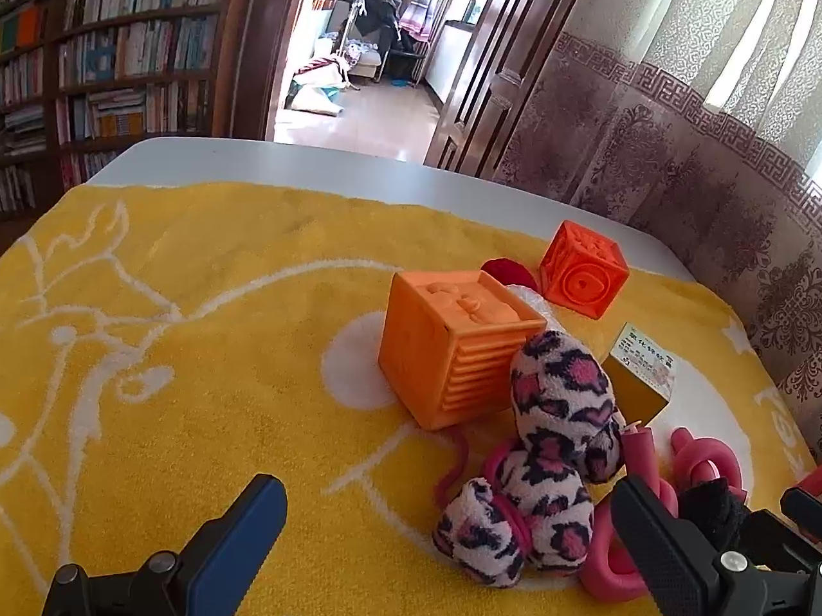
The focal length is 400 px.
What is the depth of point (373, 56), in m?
3.006
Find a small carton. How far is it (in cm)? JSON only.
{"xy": [640, 370], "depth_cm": 20.1}
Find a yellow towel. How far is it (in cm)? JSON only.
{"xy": [161, 347], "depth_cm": 16.4}
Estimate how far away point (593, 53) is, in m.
0.559
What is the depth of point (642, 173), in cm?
49.7
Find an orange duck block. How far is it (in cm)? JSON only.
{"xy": [454, 330], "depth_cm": 15.0}
